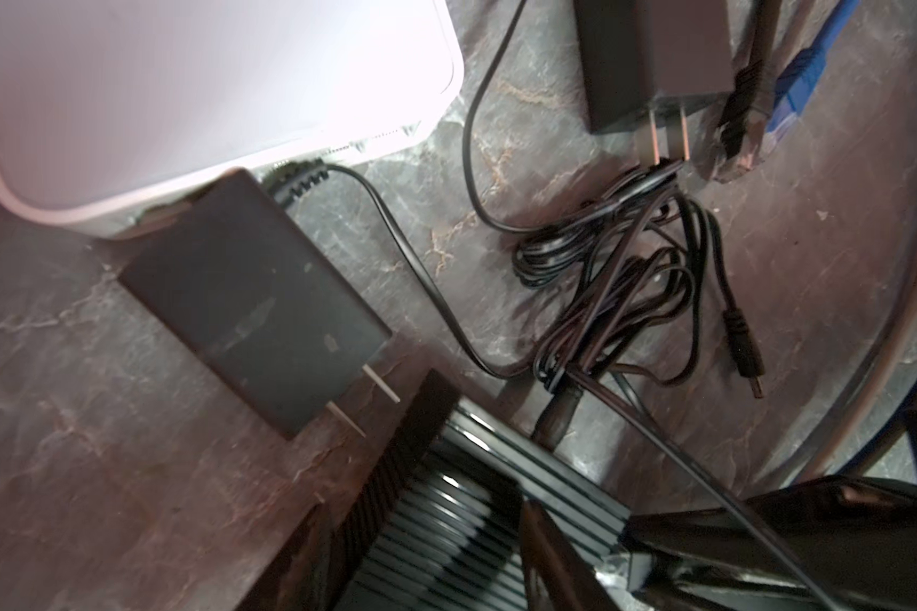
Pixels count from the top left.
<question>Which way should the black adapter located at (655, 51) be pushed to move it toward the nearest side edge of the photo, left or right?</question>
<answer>right</answer>
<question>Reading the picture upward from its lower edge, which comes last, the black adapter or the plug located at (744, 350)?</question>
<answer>the black adapter</answer>
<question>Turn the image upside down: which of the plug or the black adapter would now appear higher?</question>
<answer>the plug</answer>
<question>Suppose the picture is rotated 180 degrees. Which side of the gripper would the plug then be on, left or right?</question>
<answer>left</answer>
